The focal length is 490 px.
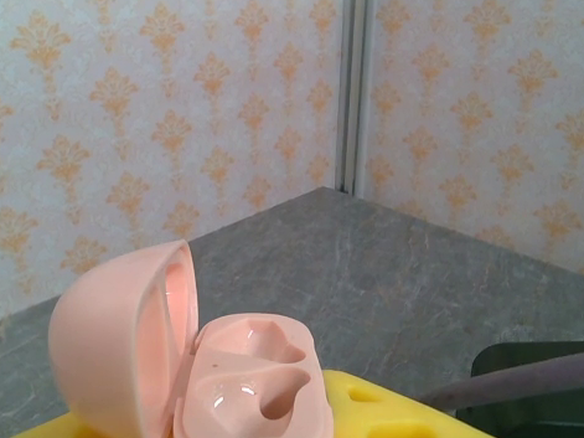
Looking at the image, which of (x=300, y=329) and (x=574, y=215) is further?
(x=574, y=215)

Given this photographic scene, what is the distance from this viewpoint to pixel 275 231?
2.351 ft

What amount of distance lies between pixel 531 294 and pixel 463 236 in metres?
0.144

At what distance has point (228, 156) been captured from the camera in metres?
0.694

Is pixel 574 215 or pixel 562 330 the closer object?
pixel 562 330

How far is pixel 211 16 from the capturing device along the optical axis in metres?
0.602

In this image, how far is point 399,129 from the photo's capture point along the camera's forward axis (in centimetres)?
80.6

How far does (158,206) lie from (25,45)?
0.249 meters

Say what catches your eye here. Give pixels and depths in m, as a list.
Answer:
- pale pink charging case (254,428): 0.068 m

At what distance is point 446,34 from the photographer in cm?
70.6

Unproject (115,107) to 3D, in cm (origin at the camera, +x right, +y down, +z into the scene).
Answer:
(-20.3, -12.9, 54.5)

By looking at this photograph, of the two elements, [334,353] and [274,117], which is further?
[274,117]

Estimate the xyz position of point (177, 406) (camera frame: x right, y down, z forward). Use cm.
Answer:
(-1.6, 2.6, 6.7)

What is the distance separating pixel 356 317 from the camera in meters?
0.538

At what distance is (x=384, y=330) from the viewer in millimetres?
517

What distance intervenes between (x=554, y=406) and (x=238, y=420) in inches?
4.49

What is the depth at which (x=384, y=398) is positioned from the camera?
0.077m
